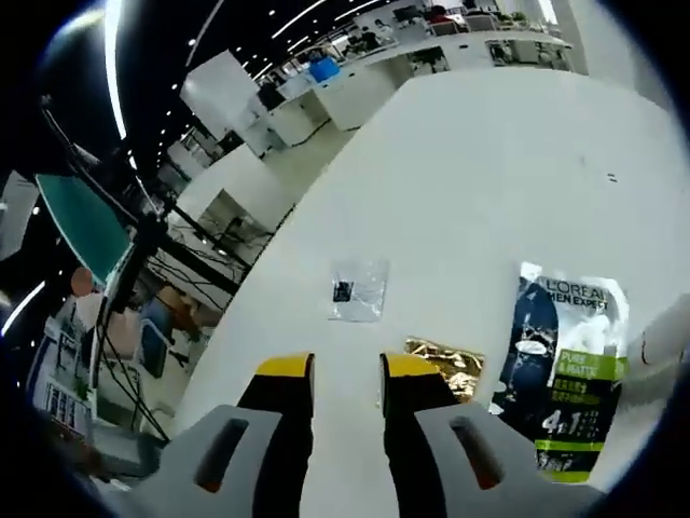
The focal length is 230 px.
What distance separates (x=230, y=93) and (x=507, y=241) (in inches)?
182.46

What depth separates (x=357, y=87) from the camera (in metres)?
1.992

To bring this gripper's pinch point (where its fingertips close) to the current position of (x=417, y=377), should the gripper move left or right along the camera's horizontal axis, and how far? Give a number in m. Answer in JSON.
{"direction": "right", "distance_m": 0.018}

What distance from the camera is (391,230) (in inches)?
9.77

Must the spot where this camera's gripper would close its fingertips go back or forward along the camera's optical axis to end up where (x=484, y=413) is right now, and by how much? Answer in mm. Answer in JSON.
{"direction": "back", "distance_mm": 77}

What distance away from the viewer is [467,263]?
181 mm

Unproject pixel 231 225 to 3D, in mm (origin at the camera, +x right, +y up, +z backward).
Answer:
(-1060, 268, -1895)

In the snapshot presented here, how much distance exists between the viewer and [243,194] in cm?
162.5

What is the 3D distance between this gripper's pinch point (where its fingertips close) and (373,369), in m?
0.058

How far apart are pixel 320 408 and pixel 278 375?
0.122 metres

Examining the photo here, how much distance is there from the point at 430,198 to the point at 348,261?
4.75 inches

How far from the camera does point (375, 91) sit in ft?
6.450

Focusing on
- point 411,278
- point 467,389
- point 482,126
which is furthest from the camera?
point 482,126

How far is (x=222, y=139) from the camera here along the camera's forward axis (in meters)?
3.573

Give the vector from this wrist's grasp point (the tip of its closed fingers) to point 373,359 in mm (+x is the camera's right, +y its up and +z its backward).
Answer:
(11, -32, -47)

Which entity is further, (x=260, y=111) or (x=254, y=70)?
(x=254, y=70)

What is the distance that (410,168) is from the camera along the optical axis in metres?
0.298

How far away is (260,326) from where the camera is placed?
0.263 m

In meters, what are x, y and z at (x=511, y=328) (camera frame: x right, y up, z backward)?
(0.122, -0.055, -0.130)

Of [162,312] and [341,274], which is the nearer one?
[341,274]

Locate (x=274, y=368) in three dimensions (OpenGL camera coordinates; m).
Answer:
(-0.031, -0.049, -0.086)

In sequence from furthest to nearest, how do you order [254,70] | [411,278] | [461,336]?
1. [254,70]
2. [411,278]
3. [461,336]

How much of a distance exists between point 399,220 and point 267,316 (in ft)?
0.646

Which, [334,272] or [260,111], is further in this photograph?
[260,111]

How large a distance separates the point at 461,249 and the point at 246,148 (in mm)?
1830

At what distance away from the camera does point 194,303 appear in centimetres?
154.0

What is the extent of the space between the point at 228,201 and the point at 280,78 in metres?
4.262
